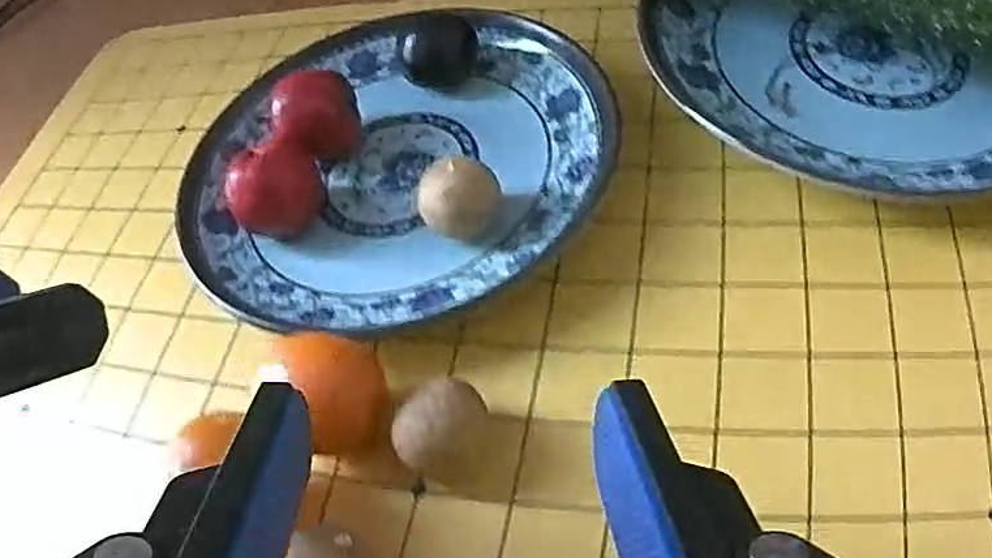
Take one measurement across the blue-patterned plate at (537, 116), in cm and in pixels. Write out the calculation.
True size ≈ 14.6 cm
Edges: (180, 245), (614, 100)
Size in pixels = sqrt((614 - 180)^2 + (245 - 100)^2) = 458 px
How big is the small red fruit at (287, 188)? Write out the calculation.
True size ≈ 3.1 cm
Edges: (224, 180), (323, 194)
Size in pixels = sqrt((323 - 224)^2 + (194 - 180)^2) = 100 px
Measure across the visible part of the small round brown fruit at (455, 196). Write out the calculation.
True size ≈ 2.4 cm
Edges: (418, 186), (498, 209)
Size in pixels = sqrt((498 - 418)^2 + (209 - 186)^2) = 83 px
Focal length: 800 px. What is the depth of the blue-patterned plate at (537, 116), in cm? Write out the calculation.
Depth = focal length * true size / size in pixels = 800 * 14.6 / 458 = 25.5 cm
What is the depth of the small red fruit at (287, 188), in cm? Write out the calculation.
Depth = focal length * true size / size in pixels = 800 * 3.1 / 100 = 24.8 cm
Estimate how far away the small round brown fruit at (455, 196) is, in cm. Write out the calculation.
Depth = focal length * true size / size in pixels = 800 * 2.4 / 83 = 23.1 cm
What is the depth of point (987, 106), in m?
0.221
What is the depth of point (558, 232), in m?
0.217
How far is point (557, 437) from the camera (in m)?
0.191
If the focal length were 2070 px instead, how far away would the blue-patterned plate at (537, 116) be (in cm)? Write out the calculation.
Depth = focal length * true size / size in pixels = 2070 * 14.6 / 458 = 66.0 cm
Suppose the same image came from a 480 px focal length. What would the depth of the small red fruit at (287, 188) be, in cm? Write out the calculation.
Depth = focal length * true size / size in pixels = 480 * 3.1 / 100 = 14.9 cm
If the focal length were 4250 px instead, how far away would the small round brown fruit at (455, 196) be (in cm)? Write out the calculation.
Depth = focal length * true size / size in pixels = 4250 * 2.4 / 83 = 122.9 cm
